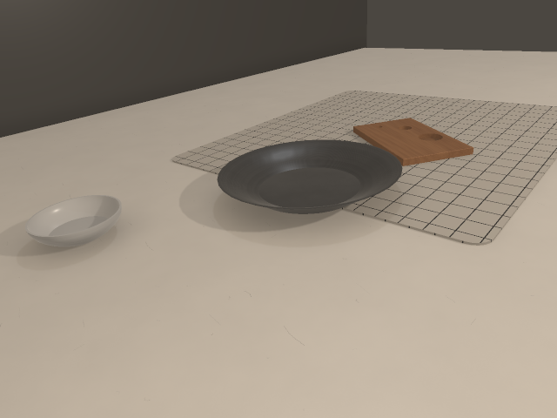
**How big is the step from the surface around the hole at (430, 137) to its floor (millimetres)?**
6

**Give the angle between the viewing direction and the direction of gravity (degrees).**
64

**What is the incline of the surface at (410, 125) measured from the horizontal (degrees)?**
5

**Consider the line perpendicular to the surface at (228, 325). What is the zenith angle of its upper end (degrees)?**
0

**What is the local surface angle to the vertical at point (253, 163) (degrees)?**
59

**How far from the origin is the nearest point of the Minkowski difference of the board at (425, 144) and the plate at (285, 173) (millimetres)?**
30

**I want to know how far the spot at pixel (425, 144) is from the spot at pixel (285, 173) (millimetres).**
182

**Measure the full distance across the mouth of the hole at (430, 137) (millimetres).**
31

